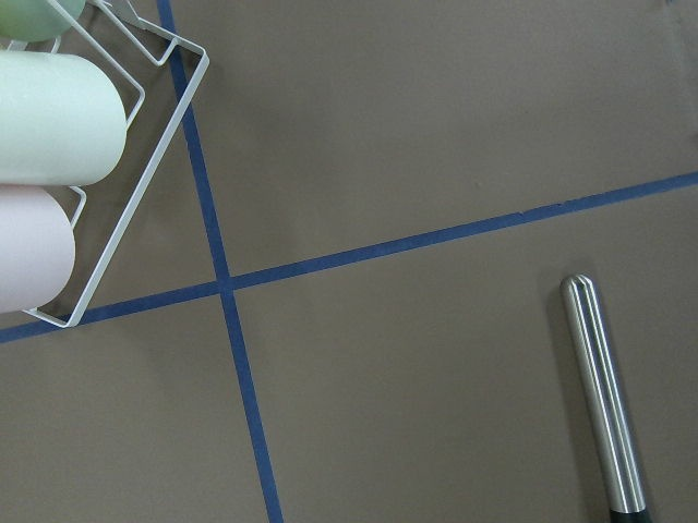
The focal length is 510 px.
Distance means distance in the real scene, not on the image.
As the crow flies, the point at (194, 335) to the point at (227, 278) is 4.8 centimetres.
The point at (194, 335) sits 37.2 centimetres from the camera.
A straight line from the point at (153, 501) to the point at (176, 393) would be 7.7 centimetres long.
